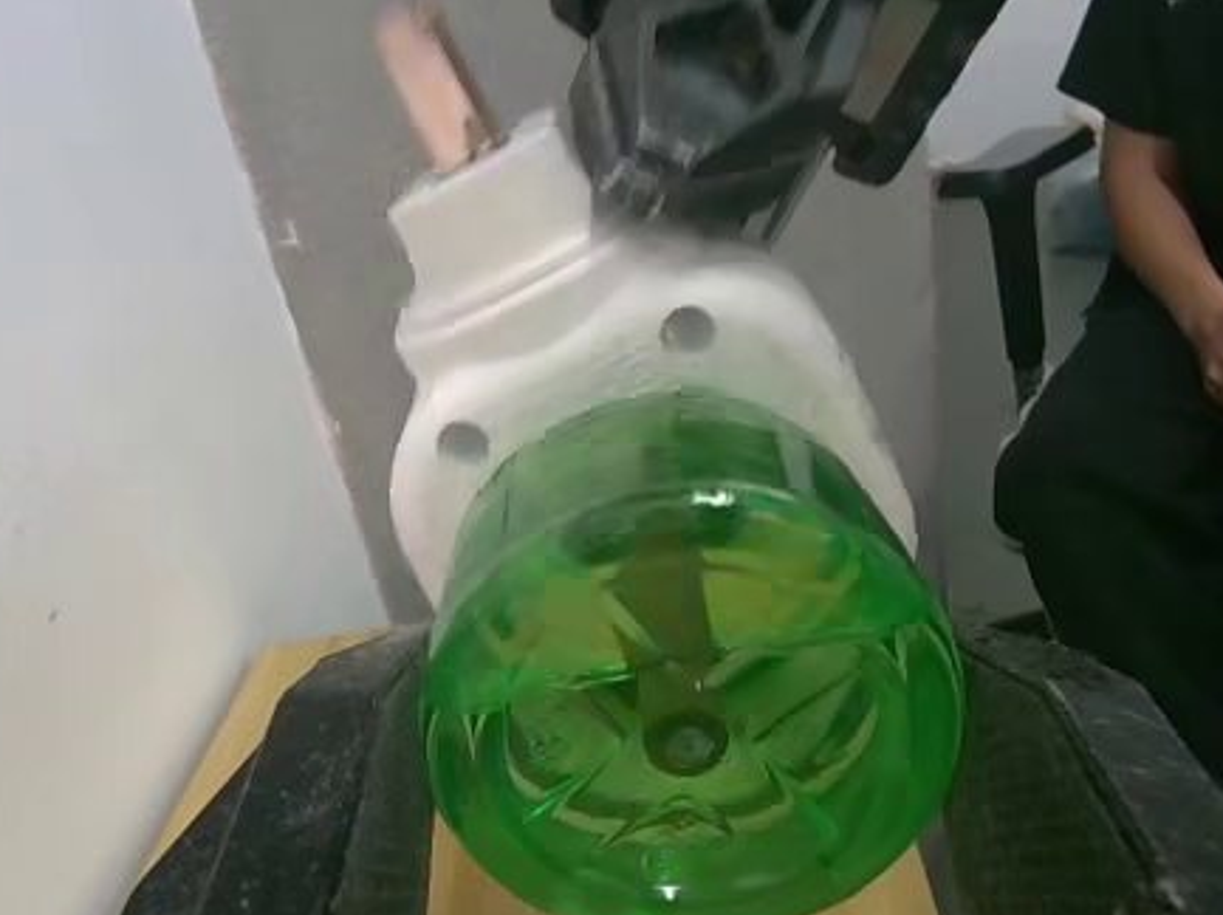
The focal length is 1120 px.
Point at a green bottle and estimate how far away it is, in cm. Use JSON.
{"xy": [693, 707], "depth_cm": 9.0}
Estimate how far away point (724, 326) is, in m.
0.11
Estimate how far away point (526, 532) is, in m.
0.09
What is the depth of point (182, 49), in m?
0.73
